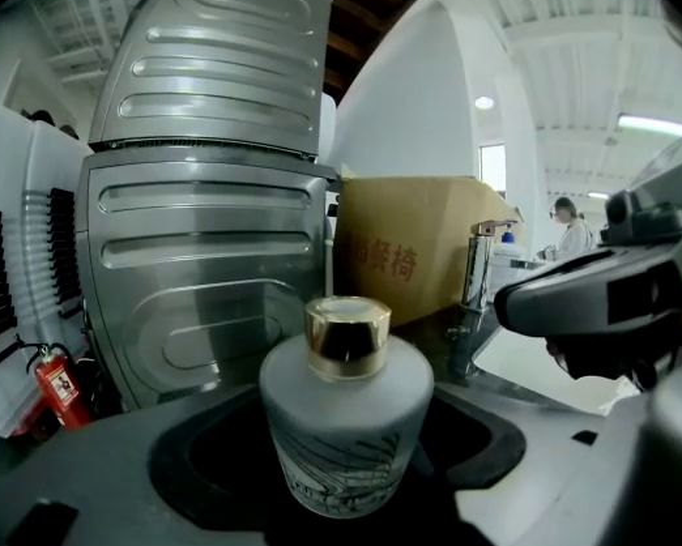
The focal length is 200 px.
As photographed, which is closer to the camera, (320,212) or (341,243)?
(320,212)

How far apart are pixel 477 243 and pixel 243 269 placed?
0.457 m

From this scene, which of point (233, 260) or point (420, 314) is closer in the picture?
point (233, 260)

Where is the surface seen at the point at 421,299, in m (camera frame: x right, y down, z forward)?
(0.209, 0.068, 0.486)

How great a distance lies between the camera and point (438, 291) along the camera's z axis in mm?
456

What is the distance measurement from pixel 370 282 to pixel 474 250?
33.6cm

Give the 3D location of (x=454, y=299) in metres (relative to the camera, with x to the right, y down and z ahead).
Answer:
(0.272, 0.061, 0.432)

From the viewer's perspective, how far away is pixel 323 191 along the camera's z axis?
445 millimetres

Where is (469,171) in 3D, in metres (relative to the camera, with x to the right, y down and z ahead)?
(0.629, -0.513, 0.827)

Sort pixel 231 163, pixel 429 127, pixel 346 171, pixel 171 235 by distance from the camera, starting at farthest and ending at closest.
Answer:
pixel 429 127
pixel 346 171
pixel 231 163
pixel 171 235

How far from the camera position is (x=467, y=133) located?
795mm

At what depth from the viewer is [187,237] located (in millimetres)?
297

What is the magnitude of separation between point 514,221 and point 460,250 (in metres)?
0.148

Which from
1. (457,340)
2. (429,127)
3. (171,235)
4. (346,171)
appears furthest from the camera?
(429,127)

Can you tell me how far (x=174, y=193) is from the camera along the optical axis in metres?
0.270

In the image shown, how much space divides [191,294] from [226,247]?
4.33 inches

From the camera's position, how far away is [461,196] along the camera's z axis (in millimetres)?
395

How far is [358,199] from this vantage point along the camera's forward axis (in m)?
0.642

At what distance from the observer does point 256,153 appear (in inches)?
13.42

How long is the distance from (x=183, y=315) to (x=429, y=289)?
0.544 metres

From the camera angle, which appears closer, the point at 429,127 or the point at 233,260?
the point at 233,260

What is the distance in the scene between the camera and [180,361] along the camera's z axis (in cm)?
30.7

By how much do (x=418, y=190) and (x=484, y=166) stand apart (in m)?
7.313
